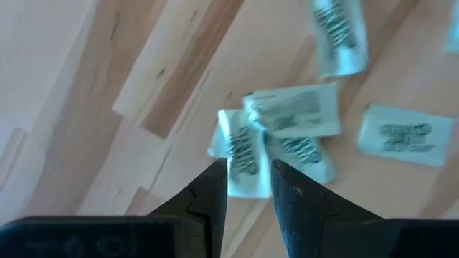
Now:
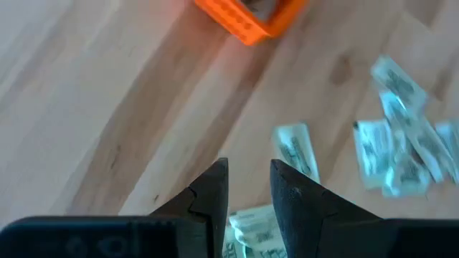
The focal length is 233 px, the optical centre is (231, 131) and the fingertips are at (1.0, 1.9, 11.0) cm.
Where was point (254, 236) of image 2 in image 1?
[273, 119]
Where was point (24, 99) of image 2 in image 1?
out of view
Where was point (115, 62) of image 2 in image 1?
out of view
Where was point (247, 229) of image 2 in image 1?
[265, 110]
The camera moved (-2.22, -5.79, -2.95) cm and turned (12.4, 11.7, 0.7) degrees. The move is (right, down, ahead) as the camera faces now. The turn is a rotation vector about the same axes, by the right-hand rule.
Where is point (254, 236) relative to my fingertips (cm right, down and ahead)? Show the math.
In image 1: (273, 119)
Lens distortion: small
Corrected for the turn = (273, 119) rotated by (-12.4, -11.7, -0.7) degrees = (225, 170)
Shift in y = 170 - 236 = -66 px
Pixels from centre = 170 - 131 = 39 px
Depth = (focal length * move down - pixels from centre * move ahead) / shift = (233 * (-5.79) - 39 * (-2.95)) / (-66) = (-1349.07 - (-115.05)) / (-66) = -1234.02 / (-66) = 18.7 cm
Right of the camera = (x - centre x) * depth / focal length = (254 - 231) * 18.7 / 233 = 1.8 cm
Down from the camera = (y - centre y) * depth / focal length = (236 - 131) * 18.7 / 233 = 8.4 cm
From the fingertips = (right, down, depth) - fingertips = (1.8, 8.4, 18.7) - (1.0, 1.9, 11.0) = (0.8, 6.5, 7.7) cm
If I closed now, would that point be between the fingertips? no
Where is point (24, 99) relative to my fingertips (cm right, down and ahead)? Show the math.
In image 1: out of view, so can't triangulate
Depth by eye ≈ 17.1 cm
Right of the camera ≈ -15.4 cm
Down from the camera ≈ -2.4 cm
From the fingertips = (right, down, depth) - fingertips = (-15.4, -2.4, 17.1) - (1.0, 1.9, 11.0) = (-16.4, -4.3, 6.1) cm
If I closed now, would that point be between the fingertips? no
